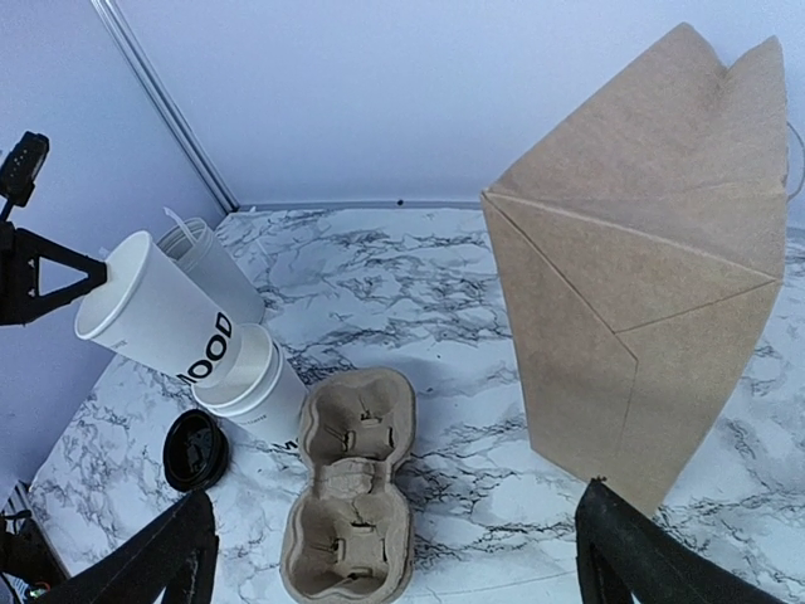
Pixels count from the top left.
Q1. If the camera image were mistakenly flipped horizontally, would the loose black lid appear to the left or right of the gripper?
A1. Right.

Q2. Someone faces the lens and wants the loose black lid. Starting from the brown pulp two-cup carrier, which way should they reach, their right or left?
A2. Right.

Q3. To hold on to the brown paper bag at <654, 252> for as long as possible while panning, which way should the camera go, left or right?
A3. Right.

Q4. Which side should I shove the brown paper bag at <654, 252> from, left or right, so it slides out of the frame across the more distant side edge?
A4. Right.

